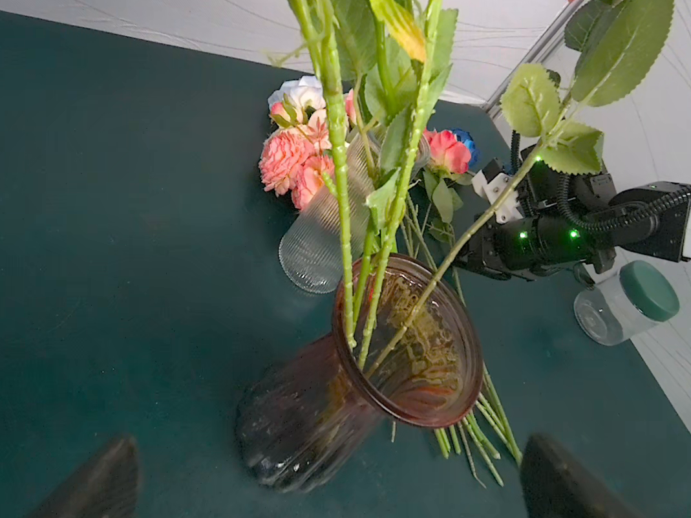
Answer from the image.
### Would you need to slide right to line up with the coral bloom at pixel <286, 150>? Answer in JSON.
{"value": false}

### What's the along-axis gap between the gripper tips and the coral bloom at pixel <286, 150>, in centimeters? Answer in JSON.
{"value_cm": 41.5}

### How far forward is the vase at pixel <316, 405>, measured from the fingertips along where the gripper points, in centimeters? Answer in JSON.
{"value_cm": 14.0}

